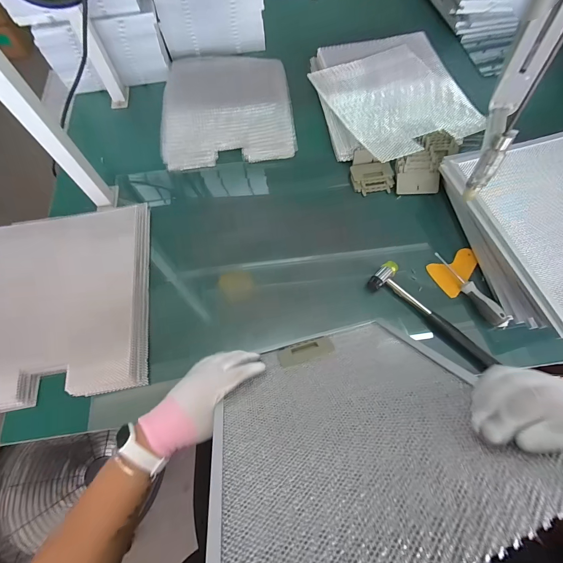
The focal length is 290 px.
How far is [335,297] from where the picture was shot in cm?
71.1

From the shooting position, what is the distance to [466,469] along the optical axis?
0.22 metres

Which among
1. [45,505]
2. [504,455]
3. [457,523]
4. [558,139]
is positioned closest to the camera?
[457,523]

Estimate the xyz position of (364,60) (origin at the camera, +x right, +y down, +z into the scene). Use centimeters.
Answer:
(19.8, -52.8, 69.9)

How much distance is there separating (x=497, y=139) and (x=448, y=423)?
23.2cm

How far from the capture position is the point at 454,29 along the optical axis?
0.79 m

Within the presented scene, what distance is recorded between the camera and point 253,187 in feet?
4.01

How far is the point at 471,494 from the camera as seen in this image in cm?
20.0

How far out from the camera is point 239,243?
3.376 ft

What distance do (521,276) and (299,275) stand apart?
1.475ft

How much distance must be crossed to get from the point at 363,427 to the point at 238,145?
0.59m

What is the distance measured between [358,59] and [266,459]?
0.84 metres

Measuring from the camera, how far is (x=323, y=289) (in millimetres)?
729

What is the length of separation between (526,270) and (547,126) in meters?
0.68

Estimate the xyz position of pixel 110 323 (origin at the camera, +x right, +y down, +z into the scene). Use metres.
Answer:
(-0.347, 0.085, 0.595)

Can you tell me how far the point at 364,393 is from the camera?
0.34 metres

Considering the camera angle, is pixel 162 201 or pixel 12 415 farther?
pixel 162 201

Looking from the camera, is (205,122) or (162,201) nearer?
(205,122)

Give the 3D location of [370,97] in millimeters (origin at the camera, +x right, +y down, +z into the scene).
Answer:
(199, -412, 657)

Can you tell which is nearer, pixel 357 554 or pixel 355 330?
pixel 357 554

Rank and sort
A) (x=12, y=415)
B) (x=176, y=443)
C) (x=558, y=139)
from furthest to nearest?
(x=558, y=139) → (x=12, y=415) → (x=176, y=443)

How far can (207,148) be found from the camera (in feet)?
2.08

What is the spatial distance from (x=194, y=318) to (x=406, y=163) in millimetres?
805
